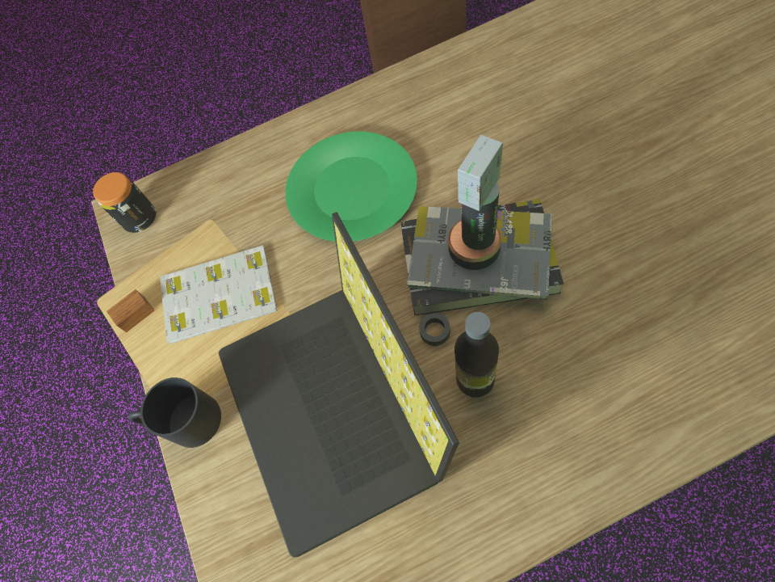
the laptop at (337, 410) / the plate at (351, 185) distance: 0.432 meters
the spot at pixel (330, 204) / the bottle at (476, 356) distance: 0.469 meters
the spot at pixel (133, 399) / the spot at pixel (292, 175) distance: 1.223 meters
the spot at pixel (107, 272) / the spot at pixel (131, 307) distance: 1.327 meters
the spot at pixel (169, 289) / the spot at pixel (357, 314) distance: 0.360 meters
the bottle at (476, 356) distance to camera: 0.751 meters
